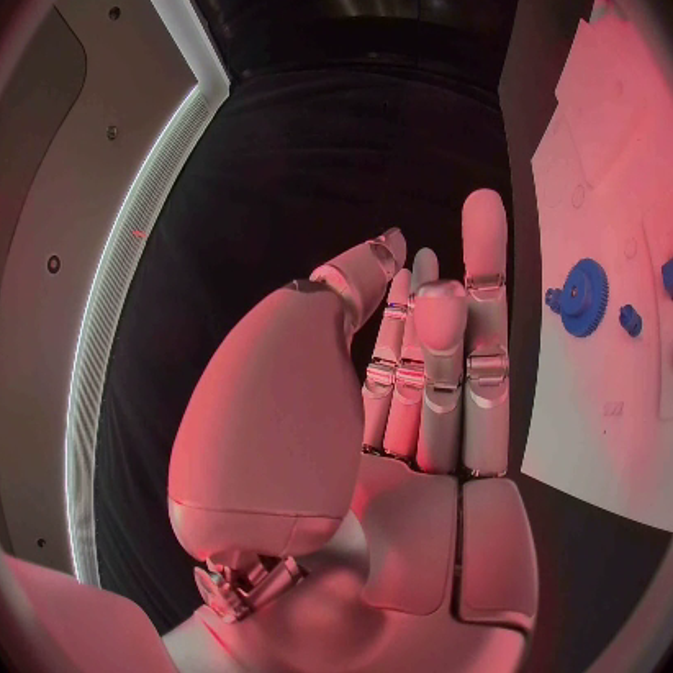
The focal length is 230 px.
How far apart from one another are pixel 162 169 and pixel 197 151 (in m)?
0.297

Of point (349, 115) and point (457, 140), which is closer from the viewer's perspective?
point (457, 140)

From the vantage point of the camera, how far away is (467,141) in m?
0.588

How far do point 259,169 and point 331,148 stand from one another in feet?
1.130

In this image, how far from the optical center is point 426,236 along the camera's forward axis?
1.866 feet

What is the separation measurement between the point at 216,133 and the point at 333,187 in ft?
3.659

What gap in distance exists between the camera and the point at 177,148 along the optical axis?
1.163 m

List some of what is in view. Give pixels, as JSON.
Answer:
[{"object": "toothed disc", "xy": [582, 295]}]

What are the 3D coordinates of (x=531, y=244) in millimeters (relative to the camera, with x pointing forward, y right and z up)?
(259, 312, 114)

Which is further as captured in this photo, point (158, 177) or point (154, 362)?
point (158, 177)

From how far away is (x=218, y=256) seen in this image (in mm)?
810

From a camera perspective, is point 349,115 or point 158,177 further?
point 158,177

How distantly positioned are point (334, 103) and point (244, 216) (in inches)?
23.77

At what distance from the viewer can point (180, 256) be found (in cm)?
90.7

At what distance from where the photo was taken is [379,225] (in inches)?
24.45

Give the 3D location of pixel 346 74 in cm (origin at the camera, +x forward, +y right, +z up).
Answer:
(84.4, 4.9, 110.4)

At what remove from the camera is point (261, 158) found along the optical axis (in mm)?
867

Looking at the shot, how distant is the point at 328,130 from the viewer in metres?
0.778
